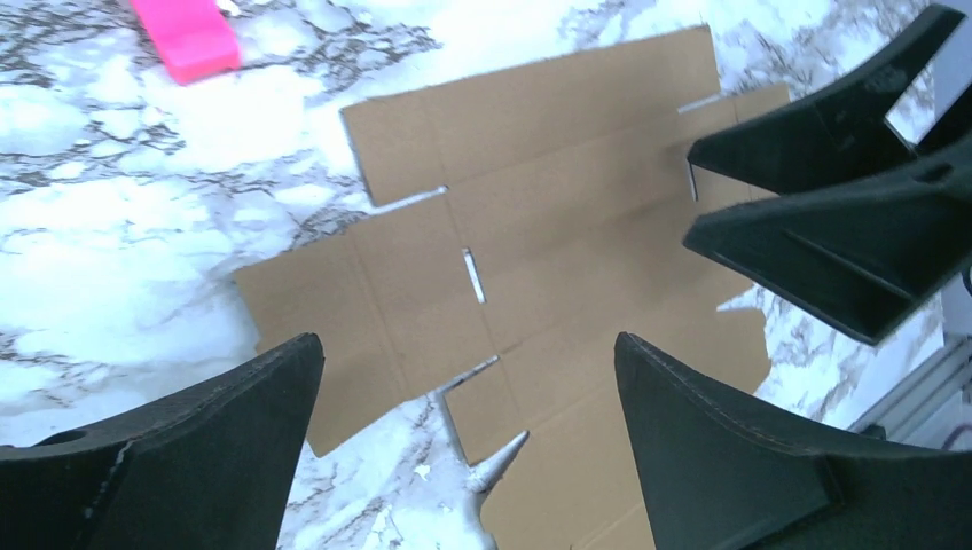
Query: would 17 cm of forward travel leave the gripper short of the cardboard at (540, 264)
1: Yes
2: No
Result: 2: No
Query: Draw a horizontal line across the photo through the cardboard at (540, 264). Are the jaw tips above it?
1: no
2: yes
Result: 1: no
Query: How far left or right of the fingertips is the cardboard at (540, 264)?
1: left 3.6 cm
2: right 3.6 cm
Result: 2: right 3.6 cm
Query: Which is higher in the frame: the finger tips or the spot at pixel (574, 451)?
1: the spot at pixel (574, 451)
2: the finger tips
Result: 2: the finger tips
